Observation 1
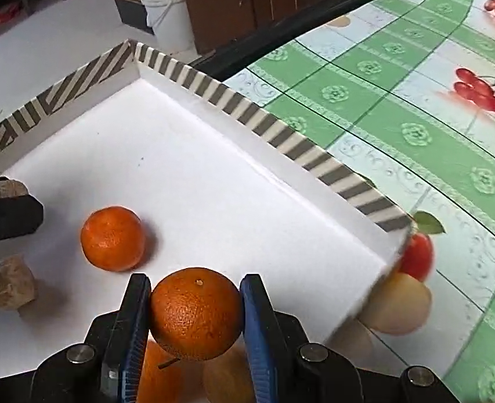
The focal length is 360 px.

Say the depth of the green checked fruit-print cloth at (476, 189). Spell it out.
Nineteen centimetres.
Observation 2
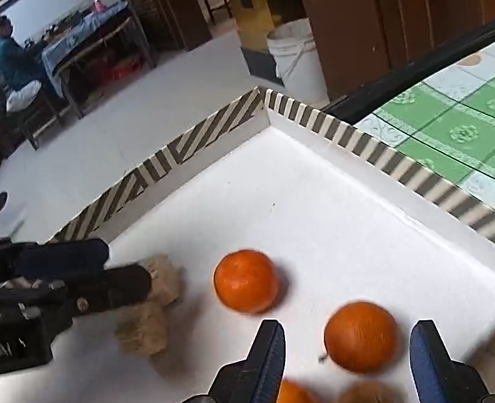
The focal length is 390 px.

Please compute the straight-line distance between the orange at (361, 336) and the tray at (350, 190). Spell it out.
Eleven centimetres.
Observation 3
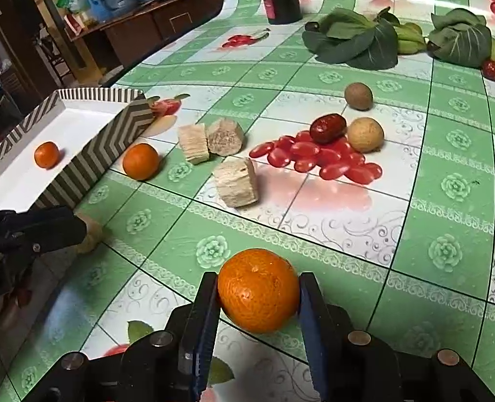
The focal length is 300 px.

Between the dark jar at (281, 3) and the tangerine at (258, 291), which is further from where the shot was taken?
The dark jar.
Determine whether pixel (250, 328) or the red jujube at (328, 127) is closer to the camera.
Pixel (250, 328).
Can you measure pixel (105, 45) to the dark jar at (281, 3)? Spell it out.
One hundred eighty-eight centimetres.
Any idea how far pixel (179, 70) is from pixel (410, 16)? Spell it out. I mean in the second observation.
Two hundred thirty-two centimetres.
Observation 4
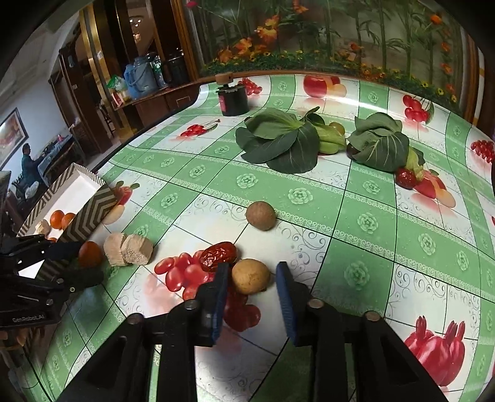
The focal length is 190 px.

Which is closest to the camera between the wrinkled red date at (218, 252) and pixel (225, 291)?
Pixel (225, 291).
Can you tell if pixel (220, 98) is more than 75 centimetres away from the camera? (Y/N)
N.
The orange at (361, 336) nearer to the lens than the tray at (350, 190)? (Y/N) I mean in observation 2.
Y.
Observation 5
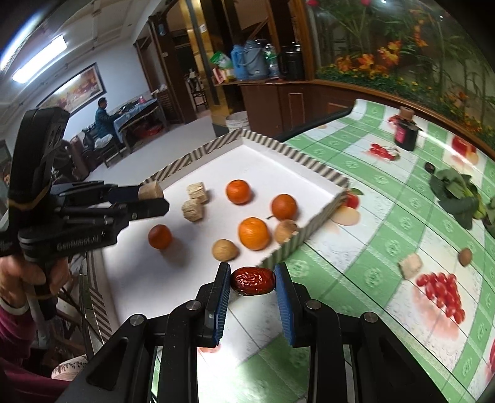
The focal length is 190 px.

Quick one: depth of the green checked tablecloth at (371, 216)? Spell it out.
Twenty centimetres.
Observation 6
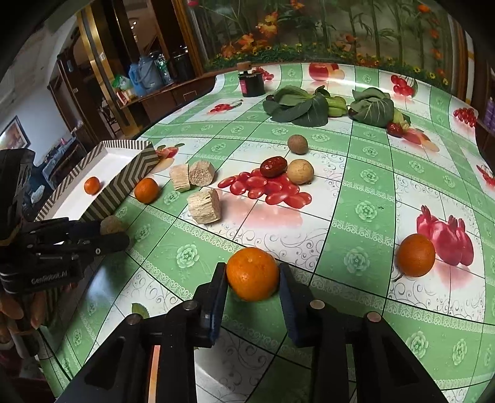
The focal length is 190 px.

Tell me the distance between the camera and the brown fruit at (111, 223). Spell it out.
Seventeen centimetres.
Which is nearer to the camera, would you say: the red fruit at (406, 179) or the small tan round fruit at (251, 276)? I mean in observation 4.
The small tan round fruit.
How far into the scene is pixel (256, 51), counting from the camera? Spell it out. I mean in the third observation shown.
Thirty-five centimetres.
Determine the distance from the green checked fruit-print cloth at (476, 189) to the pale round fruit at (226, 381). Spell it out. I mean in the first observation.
Eighteen centimetres.
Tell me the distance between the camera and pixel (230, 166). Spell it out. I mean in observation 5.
Thirty-one centimetres.
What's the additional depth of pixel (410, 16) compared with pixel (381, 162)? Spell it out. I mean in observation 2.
Ninety-six centimetres.
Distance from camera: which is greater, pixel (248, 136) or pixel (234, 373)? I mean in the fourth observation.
Pixel (248, 136).
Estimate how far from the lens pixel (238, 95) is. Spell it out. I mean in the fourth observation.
Thirty centimetres.
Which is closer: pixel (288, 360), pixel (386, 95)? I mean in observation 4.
Pixel (288, 360).
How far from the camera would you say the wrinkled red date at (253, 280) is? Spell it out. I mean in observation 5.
Eleven centimetres.
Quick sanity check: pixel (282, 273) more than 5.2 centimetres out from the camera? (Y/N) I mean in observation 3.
Y.
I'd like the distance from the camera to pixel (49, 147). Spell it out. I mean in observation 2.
Three hundred fourteen centimetres.
